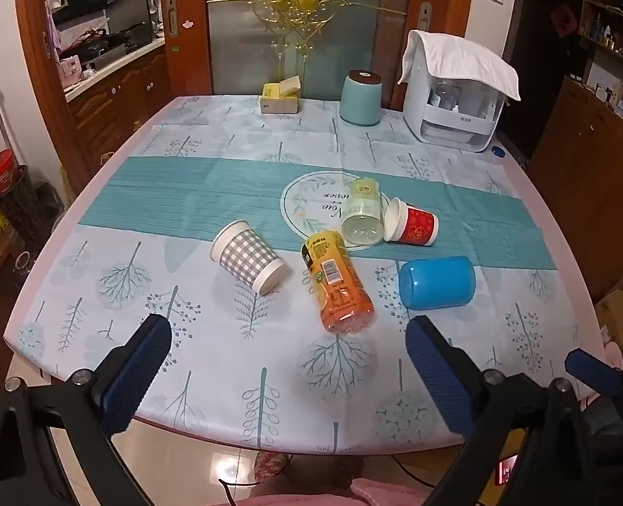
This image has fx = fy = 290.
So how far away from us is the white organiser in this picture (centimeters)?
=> Approximately 62.6 centimeters
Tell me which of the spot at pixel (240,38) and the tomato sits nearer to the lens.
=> Not in view
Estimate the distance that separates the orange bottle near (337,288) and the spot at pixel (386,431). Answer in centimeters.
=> Approximately 19.3 centimeters
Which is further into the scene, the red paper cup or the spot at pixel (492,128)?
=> The spot at pixel (492,128)
